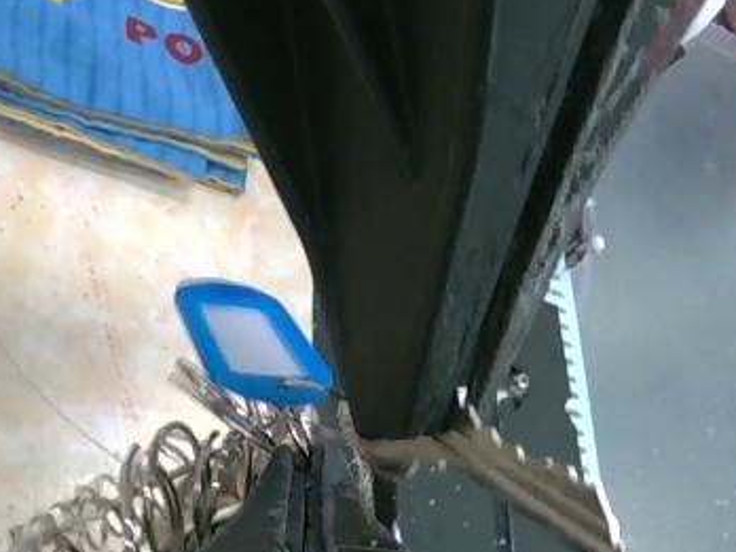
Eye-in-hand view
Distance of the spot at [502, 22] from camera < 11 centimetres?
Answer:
yes
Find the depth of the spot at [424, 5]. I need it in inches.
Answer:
3.5 inches
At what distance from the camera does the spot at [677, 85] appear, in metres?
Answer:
0.689 metres
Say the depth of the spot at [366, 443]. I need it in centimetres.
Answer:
11.1 centimetres
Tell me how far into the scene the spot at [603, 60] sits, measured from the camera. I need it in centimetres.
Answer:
8.9 centimetres
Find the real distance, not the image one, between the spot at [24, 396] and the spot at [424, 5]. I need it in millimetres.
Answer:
261 millimetres
